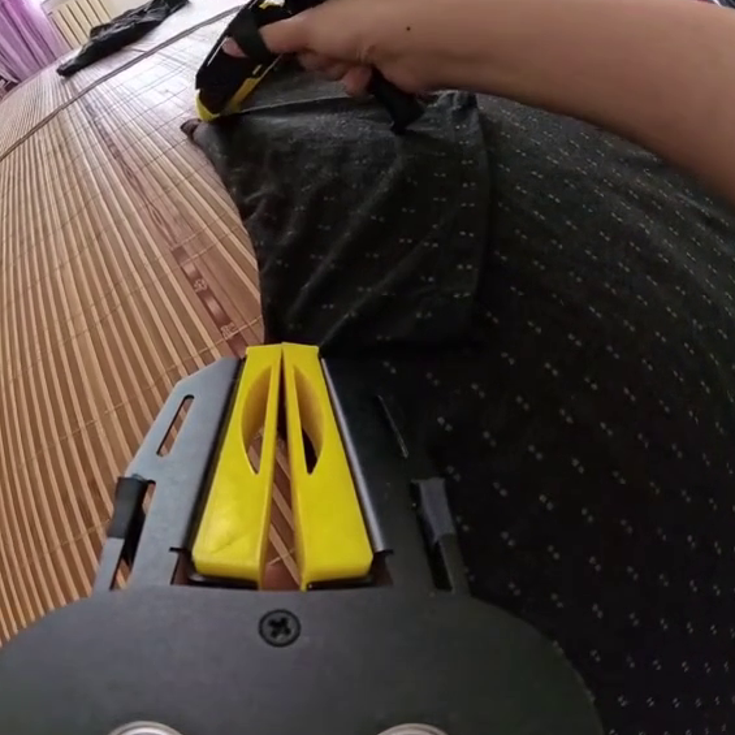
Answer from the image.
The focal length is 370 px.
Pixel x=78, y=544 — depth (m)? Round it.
0.17 m from the camera.
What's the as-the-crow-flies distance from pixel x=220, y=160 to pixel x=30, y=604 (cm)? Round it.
40 cm
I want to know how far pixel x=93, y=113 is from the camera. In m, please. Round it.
About 0.39 m from the camera.
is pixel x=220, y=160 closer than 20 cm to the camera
no
